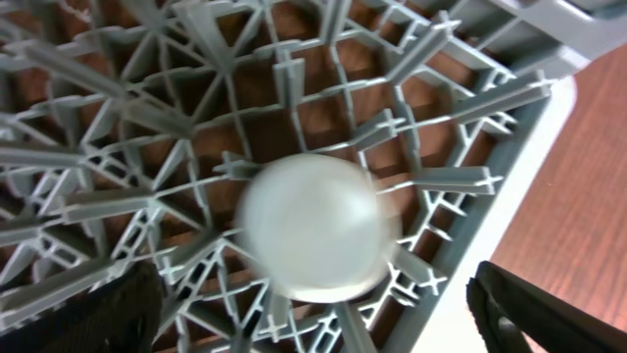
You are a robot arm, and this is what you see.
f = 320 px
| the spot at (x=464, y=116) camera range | 215 mm. |
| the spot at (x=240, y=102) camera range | 224 mm. |
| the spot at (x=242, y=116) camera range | 221 mm. |
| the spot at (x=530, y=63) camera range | 208 mm. |
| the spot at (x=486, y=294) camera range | 86 mm. |
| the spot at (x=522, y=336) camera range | 76 mm. |
